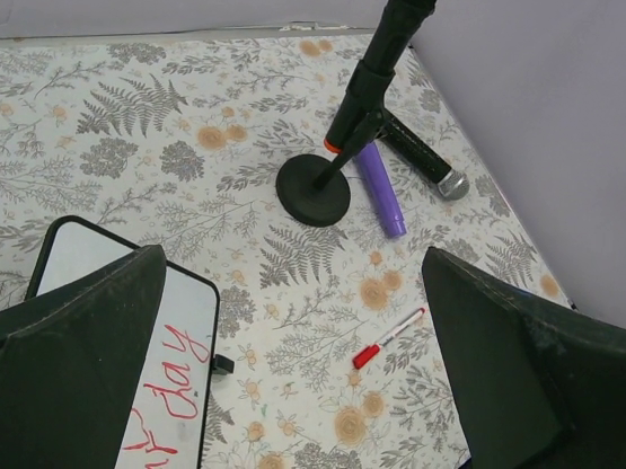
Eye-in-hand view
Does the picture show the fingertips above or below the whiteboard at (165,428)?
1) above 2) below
1
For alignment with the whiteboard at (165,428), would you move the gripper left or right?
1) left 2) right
1
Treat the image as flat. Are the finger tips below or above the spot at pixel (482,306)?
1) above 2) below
1
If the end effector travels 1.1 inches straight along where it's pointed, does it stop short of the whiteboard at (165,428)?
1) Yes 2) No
2
